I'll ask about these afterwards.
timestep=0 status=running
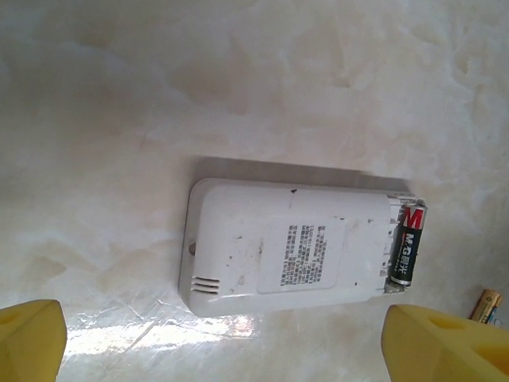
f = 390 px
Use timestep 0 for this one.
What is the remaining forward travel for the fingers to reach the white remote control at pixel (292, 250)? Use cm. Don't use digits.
six centimetres
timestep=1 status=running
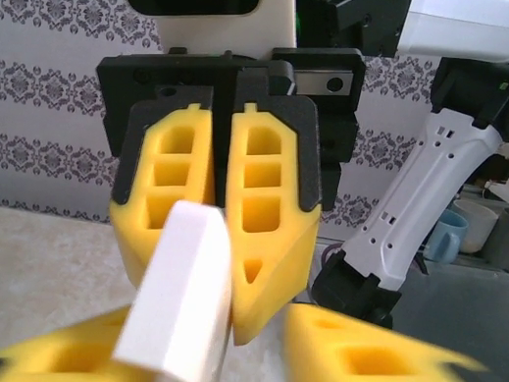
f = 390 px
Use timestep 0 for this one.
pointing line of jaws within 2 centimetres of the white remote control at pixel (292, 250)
no
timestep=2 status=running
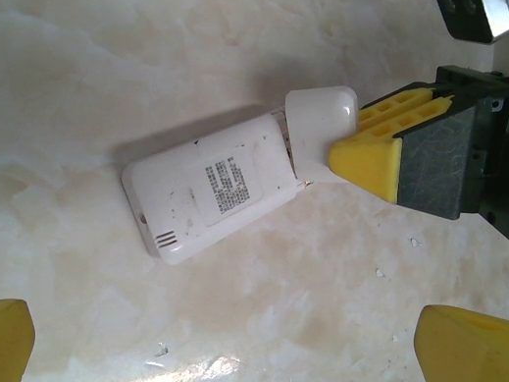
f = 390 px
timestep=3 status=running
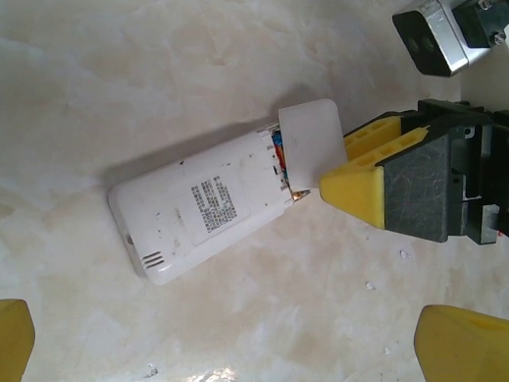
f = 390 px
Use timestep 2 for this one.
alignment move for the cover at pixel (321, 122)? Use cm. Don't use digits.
five centimetres right; one centimetre up
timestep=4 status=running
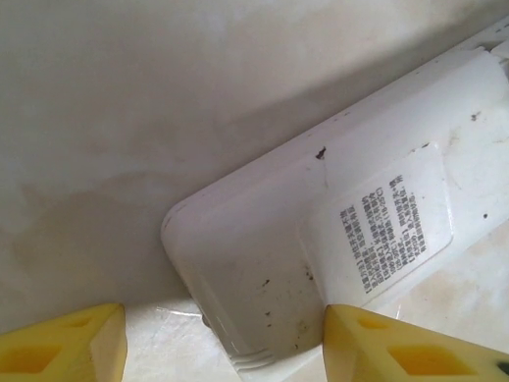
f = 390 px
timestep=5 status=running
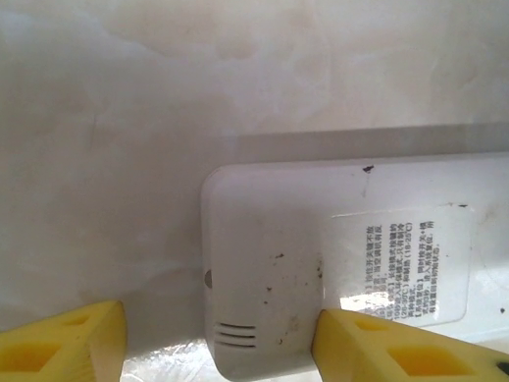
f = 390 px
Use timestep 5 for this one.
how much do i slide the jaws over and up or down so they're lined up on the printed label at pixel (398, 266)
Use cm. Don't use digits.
four centimetres right; one centimetre up
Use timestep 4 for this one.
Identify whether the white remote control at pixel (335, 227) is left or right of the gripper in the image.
right
